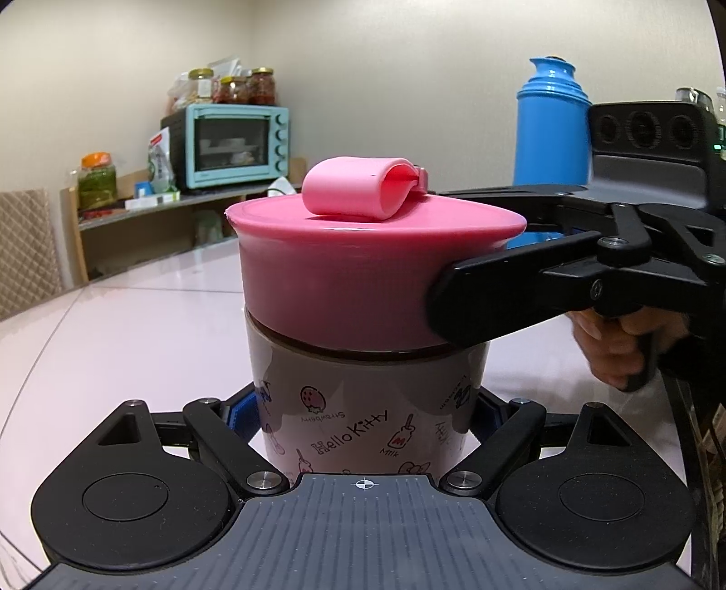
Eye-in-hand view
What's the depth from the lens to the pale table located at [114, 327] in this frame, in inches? About 11.5 inches.
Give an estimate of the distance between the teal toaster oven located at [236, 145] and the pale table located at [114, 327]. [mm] Somewhere around 1009 millimetres.
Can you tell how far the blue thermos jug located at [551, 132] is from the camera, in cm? 38.5 centimetres or so.
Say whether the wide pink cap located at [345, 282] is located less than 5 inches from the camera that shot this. Yes.
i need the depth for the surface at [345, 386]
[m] Around 0.080 metres.
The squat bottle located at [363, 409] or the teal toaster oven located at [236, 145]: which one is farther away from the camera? Probably the teal toaster oven.
